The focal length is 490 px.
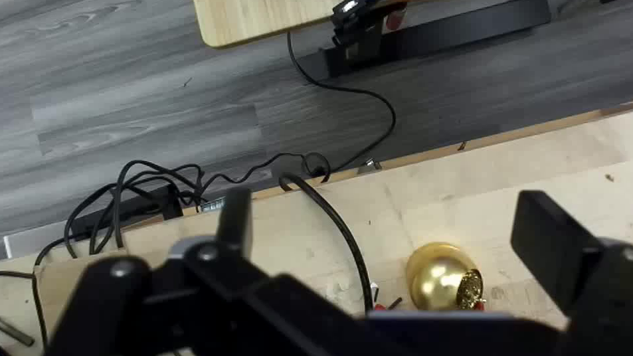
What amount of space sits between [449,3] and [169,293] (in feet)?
4.718

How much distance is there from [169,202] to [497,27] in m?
1.069

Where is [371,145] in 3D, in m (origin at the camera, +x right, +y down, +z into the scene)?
(0.162, -0.097, 1.454)

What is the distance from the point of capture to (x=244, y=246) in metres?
0.128

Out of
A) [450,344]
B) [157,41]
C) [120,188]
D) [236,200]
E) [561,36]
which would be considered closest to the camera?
[450,344]

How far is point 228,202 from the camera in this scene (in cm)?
14.4

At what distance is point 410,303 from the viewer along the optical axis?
0.510 m

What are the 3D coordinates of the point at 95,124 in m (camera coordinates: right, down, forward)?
(-0.714, -0.173, 1.539)

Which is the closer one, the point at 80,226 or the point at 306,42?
the point at 80,226

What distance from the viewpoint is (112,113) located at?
5.026ft

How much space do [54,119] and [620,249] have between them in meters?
1.720

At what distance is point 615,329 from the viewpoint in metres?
0.088

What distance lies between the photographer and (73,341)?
0.282ft

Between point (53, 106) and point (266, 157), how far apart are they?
73.0 cm

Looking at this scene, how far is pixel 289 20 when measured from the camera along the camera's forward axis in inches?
21.09

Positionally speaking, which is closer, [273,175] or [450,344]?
[450,344]

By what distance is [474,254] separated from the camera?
1.640 feet

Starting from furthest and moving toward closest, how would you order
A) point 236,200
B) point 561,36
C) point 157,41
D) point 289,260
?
1. point 157,41
2. point 561,36
3. point 289,260
4. point 236,200

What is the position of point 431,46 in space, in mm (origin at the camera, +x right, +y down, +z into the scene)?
(320, -368, 1364)

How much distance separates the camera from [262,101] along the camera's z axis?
1.481 meters

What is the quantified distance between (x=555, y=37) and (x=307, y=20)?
1117 millimetres

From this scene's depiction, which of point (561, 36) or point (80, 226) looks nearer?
point (80, 226)

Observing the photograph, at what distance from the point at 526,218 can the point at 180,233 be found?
43.4cm
